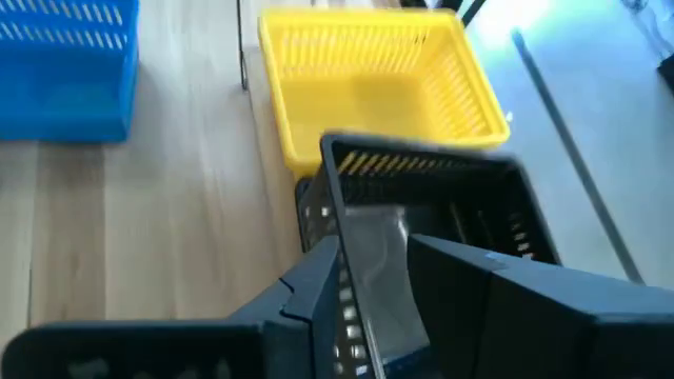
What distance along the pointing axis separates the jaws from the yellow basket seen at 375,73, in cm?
approximately 28.2 centimeters
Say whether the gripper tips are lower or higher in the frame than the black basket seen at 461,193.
lower
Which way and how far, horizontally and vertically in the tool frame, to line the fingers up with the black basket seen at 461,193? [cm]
right: 9.9 centimeters; down: 6.0 centimeters
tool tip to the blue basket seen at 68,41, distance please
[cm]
approximately 32.8 centimeters
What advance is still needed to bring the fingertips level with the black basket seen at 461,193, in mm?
approximately 205 millimeters
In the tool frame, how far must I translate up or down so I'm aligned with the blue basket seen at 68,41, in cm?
up: 7.3 centimeters
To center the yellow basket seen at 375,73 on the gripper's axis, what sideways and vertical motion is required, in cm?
right: 2.1 centimeters; up: 4.5 centimeters
